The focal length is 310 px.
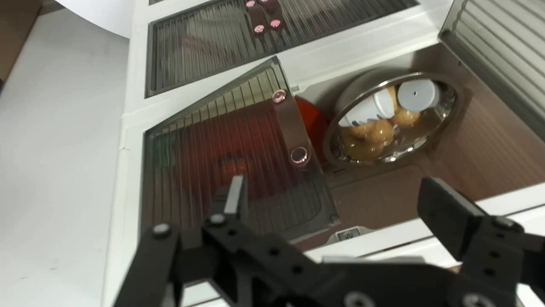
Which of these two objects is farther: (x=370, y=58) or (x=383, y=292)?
(x=370, y=58)

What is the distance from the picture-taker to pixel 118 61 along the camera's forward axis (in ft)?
3.449

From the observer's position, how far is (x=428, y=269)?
94 millimetres

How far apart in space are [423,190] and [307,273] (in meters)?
0.101

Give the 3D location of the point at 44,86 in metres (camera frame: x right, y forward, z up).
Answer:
(-0.790, 1.087, 0.232)

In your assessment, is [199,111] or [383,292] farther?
[199,111]

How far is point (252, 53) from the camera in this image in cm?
45.2

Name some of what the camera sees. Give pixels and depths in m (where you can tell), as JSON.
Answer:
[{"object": "wide-open door", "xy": [506, 56], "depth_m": 0.321}, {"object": "metal bowl", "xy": [391, 119]}, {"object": "ajar door", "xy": [230, 149], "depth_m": 0.333}]

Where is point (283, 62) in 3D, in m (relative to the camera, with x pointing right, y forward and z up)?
(0.015, 0.417, 0.122)

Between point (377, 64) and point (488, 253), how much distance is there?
1.153 ft

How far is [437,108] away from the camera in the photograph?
1.561 feet

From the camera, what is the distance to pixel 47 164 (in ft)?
2.883

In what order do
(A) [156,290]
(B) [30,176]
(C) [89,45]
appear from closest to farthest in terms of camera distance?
(A) [156,290]
(B) [30,176]
(C) [89,45]

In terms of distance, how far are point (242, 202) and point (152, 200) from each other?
0.804 ft

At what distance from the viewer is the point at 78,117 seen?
950 mm

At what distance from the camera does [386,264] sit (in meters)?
0.097

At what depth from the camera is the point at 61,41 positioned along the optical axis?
1.224 meters
